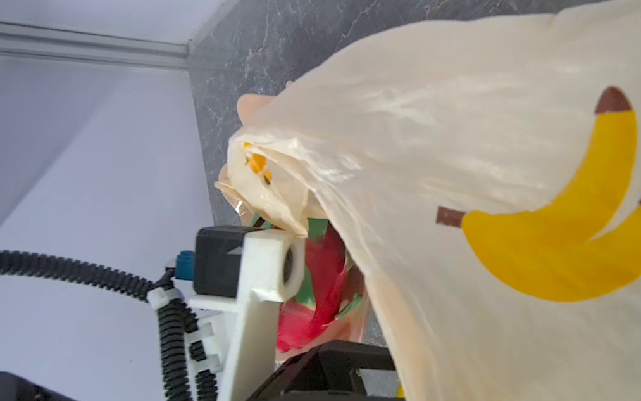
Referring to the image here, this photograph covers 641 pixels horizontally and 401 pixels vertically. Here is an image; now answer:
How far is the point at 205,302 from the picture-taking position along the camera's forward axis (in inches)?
8.69

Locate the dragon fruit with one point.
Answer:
(319, 298)

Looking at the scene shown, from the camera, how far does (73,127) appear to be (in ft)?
2.345

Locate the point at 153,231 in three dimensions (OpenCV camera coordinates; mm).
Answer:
(-249, 48, 749)

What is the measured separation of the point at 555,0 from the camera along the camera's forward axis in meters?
0.226

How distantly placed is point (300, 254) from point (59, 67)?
0.628 metres

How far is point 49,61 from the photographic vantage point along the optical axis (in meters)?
0.706

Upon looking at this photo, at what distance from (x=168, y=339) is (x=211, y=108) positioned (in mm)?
498

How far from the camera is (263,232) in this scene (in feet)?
0.702

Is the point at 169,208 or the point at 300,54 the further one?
the point at 169,208

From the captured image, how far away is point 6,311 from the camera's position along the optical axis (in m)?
0.657

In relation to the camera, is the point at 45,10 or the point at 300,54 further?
the point at 45,10

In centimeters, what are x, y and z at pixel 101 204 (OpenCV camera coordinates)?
(-30.8, 0.8, 72.2)

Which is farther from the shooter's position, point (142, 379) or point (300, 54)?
point (142, 379)

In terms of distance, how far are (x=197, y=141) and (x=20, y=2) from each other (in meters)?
0.261

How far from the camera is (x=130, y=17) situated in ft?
2.199

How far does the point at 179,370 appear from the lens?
0.218 meters

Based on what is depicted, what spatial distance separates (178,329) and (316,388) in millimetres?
73
